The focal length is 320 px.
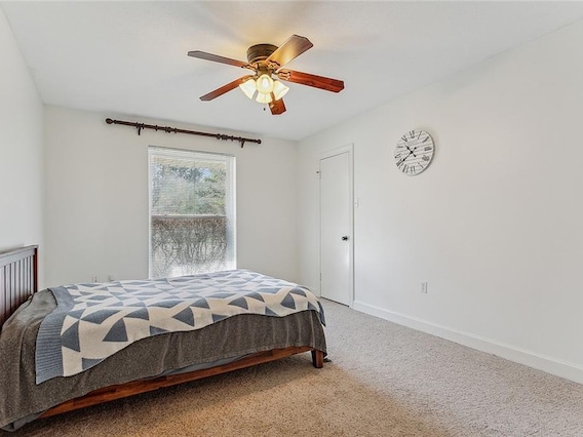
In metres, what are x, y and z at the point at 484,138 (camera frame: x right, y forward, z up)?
(1.67, 2.86, 0.69)

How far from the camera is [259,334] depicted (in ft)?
7.51

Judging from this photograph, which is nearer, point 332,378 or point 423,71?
point 332,378

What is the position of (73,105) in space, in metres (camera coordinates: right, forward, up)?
(-2.45, 3.57, 1.27)

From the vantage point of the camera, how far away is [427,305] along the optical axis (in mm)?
3324

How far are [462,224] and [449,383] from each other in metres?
1.41

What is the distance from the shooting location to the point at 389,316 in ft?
12.2

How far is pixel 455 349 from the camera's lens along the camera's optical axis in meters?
2.89

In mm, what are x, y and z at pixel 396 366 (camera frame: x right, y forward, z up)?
(813, 2549, -1152)

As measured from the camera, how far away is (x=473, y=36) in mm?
2444

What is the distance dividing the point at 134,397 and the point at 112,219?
97.0 inches

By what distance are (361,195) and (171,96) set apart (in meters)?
2.49

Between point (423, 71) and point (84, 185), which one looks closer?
point (423, 71)

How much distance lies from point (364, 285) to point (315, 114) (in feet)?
7.30

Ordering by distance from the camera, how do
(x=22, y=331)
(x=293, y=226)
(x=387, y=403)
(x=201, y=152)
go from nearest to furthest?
(x=22, y=331) < (x=387, y=403) < (x=201, y=152) < (x=293, y=226)

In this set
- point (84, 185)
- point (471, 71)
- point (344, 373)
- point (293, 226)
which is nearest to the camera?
point (344, 373)

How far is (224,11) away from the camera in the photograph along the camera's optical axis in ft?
6.75

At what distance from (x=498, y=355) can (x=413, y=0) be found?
274 centimetres

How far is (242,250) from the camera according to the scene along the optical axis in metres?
4.79

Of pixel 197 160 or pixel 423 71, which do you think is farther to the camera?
pixel 197 160

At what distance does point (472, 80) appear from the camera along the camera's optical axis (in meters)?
2.94

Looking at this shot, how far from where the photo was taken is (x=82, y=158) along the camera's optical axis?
12.2 ft

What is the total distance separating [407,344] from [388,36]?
258cm
